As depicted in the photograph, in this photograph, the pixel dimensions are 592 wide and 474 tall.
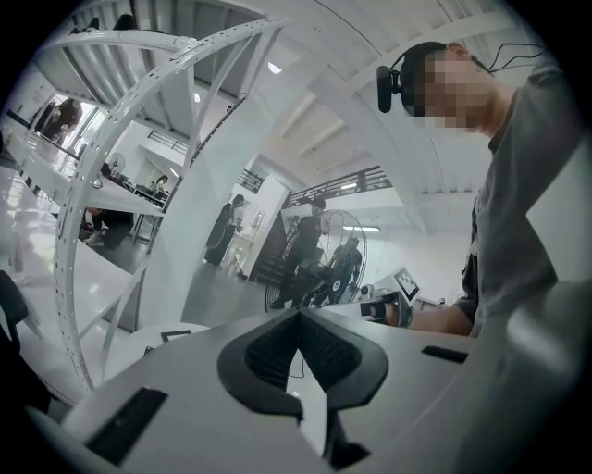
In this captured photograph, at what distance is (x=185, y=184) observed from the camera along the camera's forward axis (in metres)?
0.517

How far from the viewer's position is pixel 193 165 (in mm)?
519

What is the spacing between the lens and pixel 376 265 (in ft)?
10.481

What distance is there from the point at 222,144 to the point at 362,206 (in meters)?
2.983

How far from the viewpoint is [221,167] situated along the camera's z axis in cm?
58.8

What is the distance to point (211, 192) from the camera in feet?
1.913

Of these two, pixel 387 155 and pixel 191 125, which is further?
pixel 387 155

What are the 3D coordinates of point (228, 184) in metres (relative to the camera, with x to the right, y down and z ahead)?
(-0.323, -0.261, 0.619)

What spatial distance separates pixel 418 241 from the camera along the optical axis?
2551 mm

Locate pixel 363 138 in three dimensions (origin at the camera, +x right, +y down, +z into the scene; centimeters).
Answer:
(79.5, -114.6, 130.7)

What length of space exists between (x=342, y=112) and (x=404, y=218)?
263.5 centimetres

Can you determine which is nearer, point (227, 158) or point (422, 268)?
point (227, 158)

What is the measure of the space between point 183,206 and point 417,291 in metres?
0.833

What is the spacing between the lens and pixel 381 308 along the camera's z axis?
191 mm

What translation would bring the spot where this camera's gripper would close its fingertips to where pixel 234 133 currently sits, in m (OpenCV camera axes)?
(-0.315, -0.590, 0.478)

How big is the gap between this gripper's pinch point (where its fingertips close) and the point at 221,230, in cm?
264.0

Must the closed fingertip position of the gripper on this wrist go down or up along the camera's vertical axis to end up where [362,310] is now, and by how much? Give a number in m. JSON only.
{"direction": "down", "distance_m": 0.056}

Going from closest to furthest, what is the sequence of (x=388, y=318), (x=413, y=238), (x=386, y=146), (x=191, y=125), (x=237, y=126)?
1. (x=388, y=318)
2. (x=191, y=125)
3. (x=237, y=126)
4. (x=386, y=146)
5. (x=413, y=238)

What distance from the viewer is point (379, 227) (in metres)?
3.432

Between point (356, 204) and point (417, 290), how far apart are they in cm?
320.3

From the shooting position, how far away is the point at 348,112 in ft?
3.679

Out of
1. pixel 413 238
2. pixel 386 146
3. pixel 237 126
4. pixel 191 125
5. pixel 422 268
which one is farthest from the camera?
pixel 413 238

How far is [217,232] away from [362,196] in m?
3.114

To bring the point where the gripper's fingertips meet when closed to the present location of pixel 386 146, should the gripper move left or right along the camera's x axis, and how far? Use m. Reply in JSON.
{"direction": "right", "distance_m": 1.126}

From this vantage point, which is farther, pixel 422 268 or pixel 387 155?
pixel 422 268

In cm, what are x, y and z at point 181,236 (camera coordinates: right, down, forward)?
(-51.1, -0.8, 53.6)

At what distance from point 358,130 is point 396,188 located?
105.2cm
